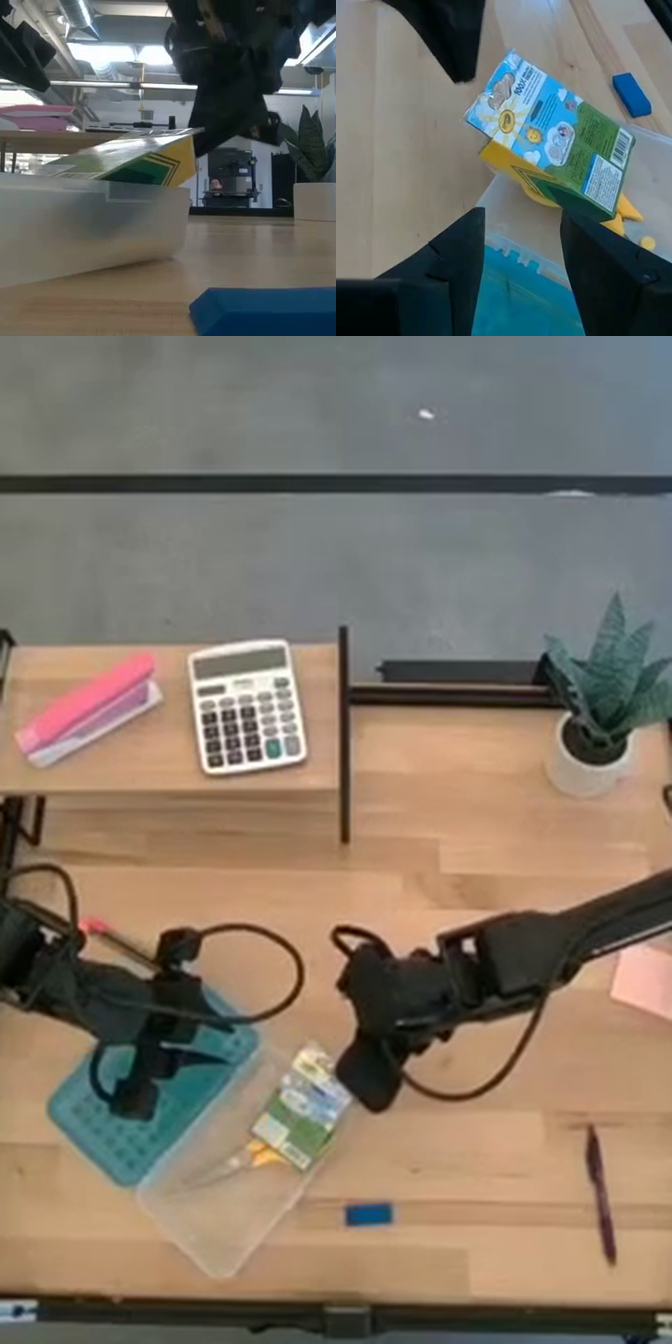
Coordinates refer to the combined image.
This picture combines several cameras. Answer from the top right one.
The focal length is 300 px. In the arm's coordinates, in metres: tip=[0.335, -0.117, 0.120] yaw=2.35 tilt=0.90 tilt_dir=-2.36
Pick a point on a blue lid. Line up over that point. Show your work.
Blue lid: pixel (512, 274)
Where the gripper would land: (511, 287)
Offset right in the image ~ 0.001 m
Offset up in the image ~ 0.006 m
Image right, in the arm's axes = (cos(yaw), sin(yaw)) = (cos(2.35), sin(2.35)) = (-0.703, 0.711)
Image up, in the arm's axes = (-sin(yaw), cos(yaw)) = (-0.711, -0.703)
Move = offset right * image right + offset up * image up = 0.001 * (-0.703, 0.711) + 0.006 * (-0.711, -0.703) = (-0.005, -0.004) m
New position = tip + move = (0.335, -0.117) + (-0.005, -0.004) = (0.330, -0.121) m
Distance to move = sqrt((-0.005)**2 + (-0.004)**2) = 0.006 m
Lined up before the move (within 0.02 m)? 0.006 < 0.02, so yes
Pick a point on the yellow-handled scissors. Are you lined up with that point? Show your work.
Yellow-handled scissors: pixel (626, 214)
Where the gripper would land: (511, 287)
Offset right in the image ~ 0.090 m
Offset up in the image ~ 0.051 m
Image right, in the arm's axes = (cos(yaw), sin(yaw)) = (cos(2.35), sin(2.35)) = (-0.703, 0.711)
Image up, in the arm's axes = (-sin(yaw), cos(yaw)) = (-0.711, -0.703)
Move = offset right * image right + offset up * image up = 0.090 * (-0.703, 0.711) + 0.051 * (-0.711, -0.703) = (-0.100, 0.028) m
New position = tip + move = (0.335, -0.117) + (-0.100, 0.028) = (0.235, -0.089) m
Distance to move = sqrt((-0.100)**2 + 0.028**2) = 0.104 m
Lined up (within 0.02 m)? 0.104 >= 0.02, so no
